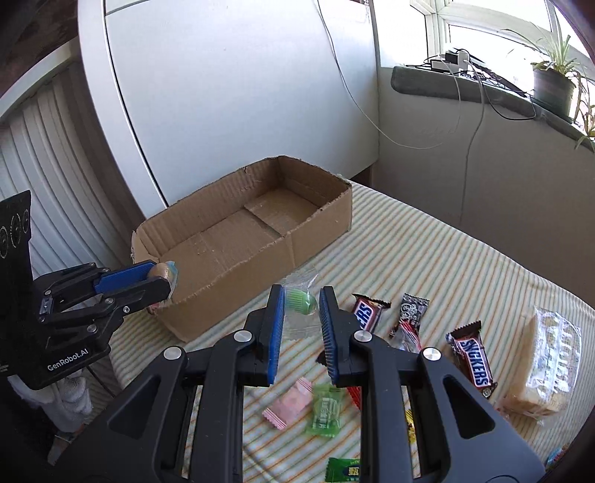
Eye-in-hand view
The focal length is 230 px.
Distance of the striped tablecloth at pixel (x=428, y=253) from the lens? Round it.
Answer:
It's about 10 in away.
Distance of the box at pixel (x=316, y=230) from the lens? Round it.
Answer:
It's about 10 in away.
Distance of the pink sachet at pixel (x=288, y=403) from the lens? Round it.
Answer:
It's about 6 in away.
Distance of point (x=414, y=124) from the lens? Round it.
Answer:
It's about 21 in away.
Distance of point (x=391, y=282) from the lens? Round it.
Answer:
It's about 9 in away.
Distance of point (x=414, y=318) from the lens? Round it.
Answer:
It's about 7 in away.
